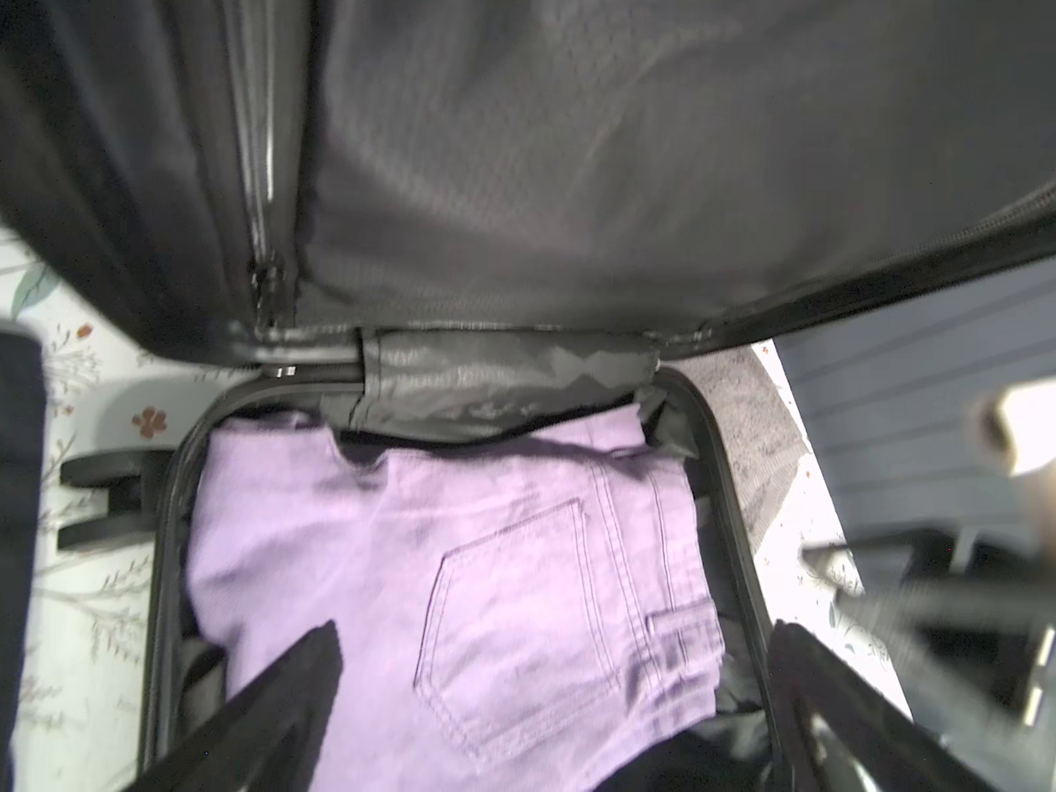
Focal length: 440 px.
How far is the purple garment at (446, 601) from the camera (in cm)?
27.5
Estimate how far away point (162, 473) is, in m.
0.222
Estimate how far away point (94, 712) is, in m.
0.228
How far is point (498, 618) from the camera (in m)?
0.297
